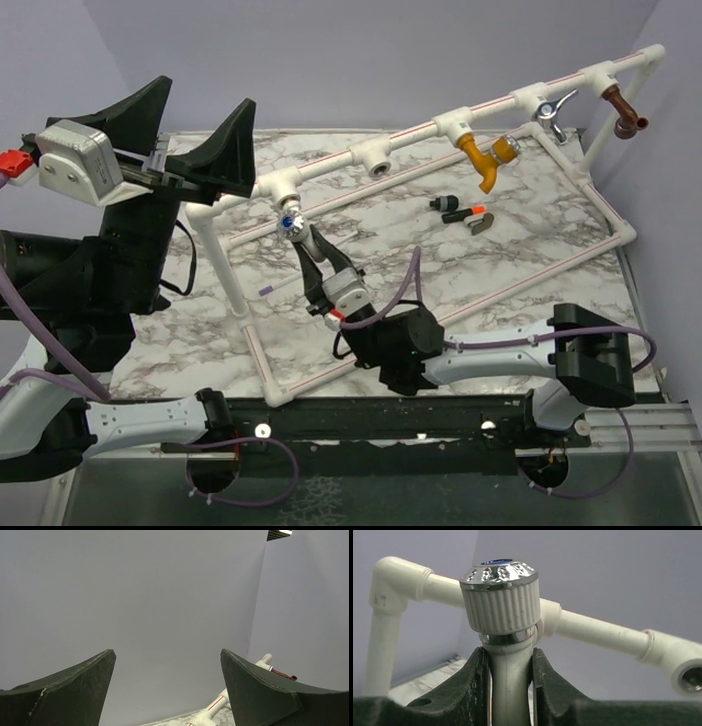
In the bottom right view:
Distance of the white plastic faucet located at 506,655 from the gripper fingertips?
1.0 inches.
